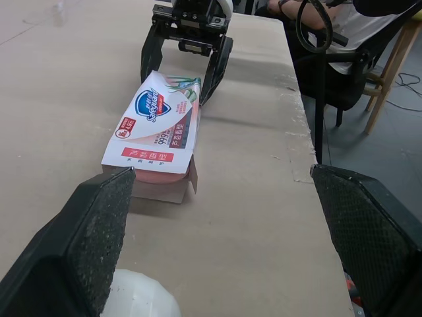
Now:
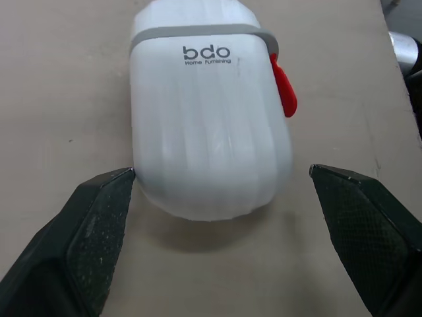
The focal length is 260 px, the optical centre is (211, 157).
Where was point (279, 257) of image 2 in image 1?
out of view
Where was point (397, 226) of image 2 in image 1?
on the gripper
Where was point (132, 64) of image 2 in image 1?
moved
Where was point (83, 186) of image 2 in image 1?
on the gripper
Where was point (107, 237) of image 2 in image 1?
on the gripper
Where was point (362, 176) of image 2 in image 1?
on the gripper
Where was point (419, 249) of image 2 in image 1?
on the gripper
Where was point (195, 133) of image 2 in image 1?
out of view
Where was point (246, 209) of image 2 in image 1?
moved
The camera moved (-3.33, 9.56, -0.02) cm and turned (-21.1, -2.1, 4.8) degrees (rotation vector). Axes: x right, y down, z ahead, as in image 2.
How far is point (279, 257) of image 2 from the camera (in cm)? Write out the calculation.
In image 1: out of view, so can't triangulate
Depth by eye ≈ 10.7 cm
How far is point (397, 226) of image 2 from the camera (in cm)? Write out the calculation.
In image 1: it moves with the camera, so can't triangulate
Depth by eye ≈ 6.0 cm
